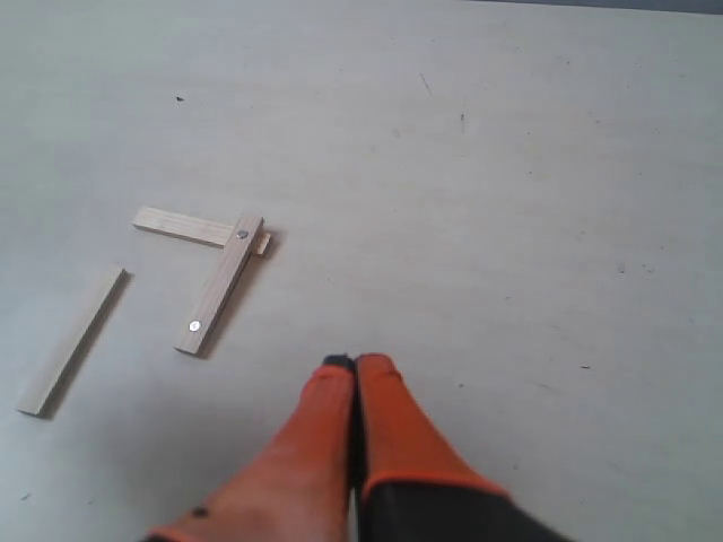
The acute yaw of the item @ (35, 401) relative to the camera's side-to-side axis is 74 deg.
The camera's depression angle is 56 deg.
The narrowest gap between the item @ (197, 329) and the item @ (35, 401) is 6.3 cm.
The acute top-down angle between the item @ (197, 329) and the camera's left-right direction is 71 deg.
